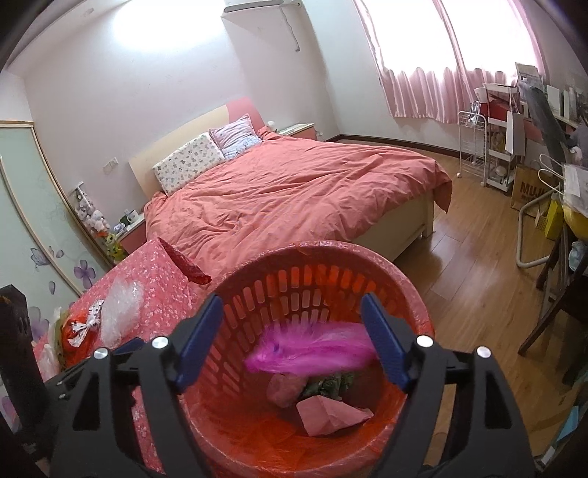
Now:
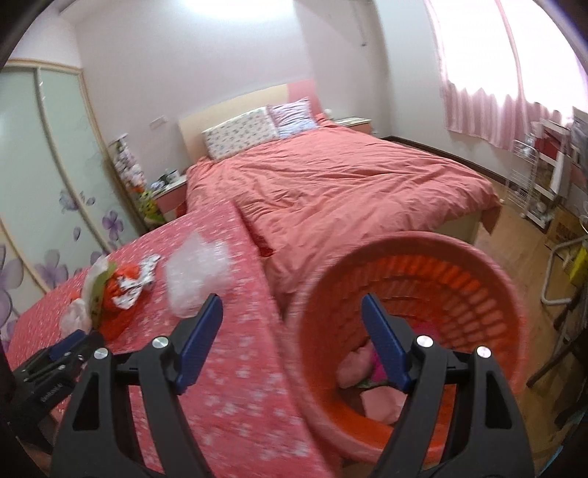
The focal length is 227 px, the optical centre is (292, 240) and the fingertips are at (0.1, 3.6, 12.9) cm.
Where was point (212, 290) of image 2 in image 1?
[126, 325]
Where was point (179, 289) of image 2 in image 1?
[107, 327]
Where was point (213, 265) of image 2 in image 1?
[125, 304]
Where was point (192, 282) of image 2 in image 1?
[112, 320]
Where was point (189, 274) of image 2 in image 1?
[111, 314]
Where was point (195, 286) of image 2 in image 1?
[114, 323]
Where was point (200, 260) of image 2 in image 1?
[118, 302]
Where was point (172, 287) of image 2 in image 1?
[104, 326]
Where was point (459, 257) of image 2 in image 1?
[347, 260]
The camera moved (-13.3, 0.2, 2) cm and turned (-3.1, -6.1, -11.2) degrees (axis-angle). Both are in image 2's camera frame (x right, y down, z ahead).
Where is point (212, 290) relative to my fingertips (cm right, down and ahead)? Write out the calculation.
Same point in image 1: (126, 325)
Lens distortion: too large to triangulate
Estimated depth ≈ 25.3 cm
Right of the camera ≈ -9.6 cm
Down from the camera ≈ 5.9 cm
From the fingertips = (right, down, depth) − fingertips = (-9.6, 5.9, 25.3) − (0.1, 3.6, 12.9) = (-9.7, 2.3, 12.4) cm
Between the fingers? no
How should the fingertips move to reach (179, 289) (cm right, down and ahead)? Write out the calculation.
Same point in image 1: (107, 327)
Lens distortion: too large to triangulate
Estimated depth ≈ 24.6 cm
Right of the camera ≈ -13.8 cm
Down from the camera ≈ 5.9 cm
From the fingertips = (right, down, depth) − fingertips = (-13.8, 5.9, 24.6) − (0.1, 3.6, 12.9) = (-13.9, 2.3, 11.7) cm
Between the fingers? no
